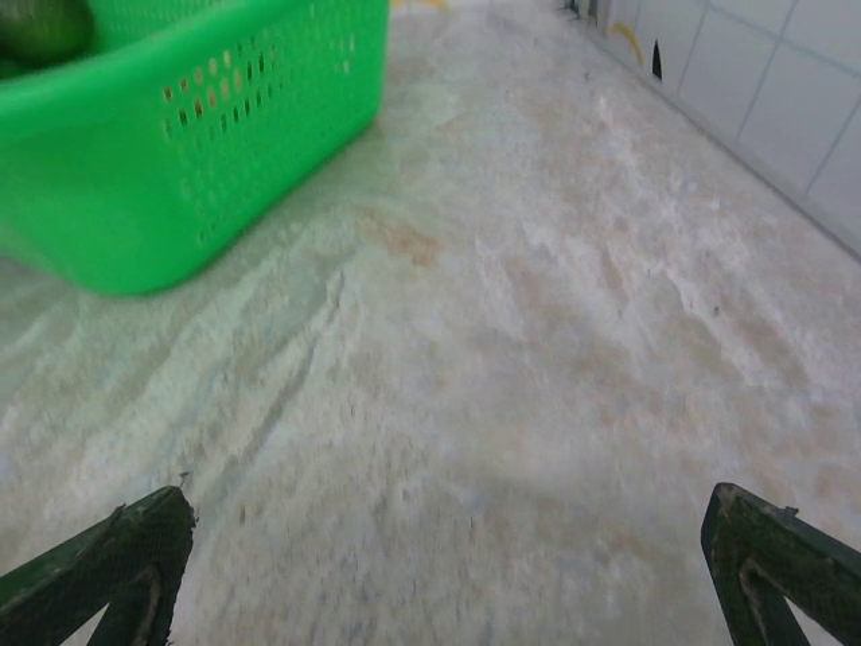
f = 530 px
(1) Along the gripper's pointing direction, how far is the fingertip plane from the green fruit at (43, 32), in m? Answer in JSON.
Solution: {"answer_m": 0.335}
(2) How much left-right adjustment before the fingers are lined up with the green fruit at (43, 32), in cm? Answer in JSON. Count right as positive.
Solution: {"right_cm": -27.5}
